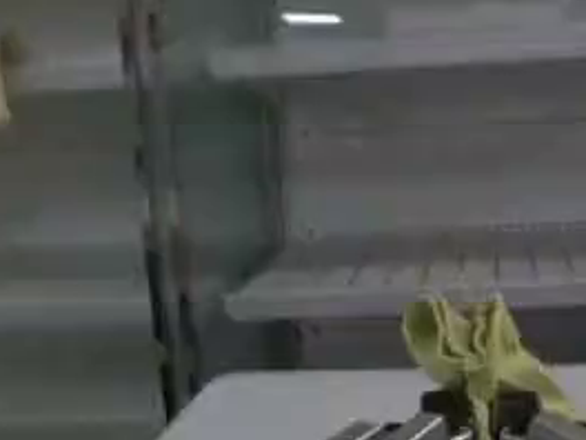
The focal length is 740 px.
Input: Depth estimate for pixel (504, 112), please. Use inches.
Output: 53.4 inches.
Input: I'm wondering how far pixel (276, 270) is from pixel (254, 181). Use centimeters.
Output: 18.3 centimeters.
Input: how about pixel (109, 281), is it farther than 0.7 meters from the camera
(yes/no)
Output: Yes.
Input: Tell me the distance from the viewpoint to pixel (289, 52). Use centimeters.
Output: 108.5 centimeters.
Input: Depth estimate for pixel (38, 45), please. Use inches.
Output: 62.7 inches.
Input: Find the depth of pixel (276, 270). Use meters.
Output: 1.298 meters.
